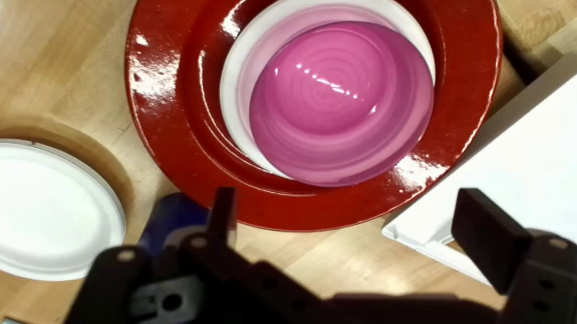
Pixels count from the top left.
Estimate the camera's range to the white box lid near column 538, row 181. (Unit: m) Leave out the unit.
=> 0.343
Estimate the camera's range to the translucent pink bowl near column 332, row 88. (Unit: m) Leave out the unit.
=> 0.296
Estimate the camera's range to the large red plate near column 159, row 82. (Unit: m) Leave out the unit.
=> 0.277
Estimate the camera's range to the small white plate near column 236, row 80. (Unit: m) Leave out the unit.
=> 0.275
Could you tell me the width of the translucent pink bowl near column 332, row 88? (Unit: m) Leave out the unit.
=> 0.118
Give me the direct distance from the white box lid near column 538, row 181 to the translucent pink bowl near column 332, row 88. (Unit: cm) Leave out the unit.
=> 20.3
